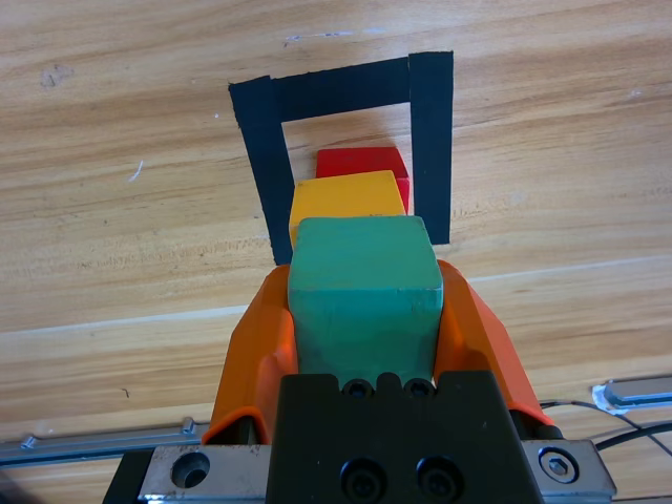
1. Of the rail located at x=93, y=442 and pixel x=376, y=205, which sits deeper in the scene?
rail located at x=93, y=442
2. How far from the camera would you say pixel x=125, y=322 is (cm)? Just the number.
27.0
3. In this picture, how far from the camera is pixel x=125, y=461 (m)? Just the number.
0.076
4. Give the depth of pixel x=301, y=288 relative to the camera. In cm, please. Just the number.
10.9
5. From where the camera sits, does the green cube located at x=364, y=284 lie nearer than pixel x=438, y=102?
yes
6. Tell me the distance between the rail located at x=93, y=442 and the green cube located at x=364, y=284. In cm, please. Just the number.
33.2
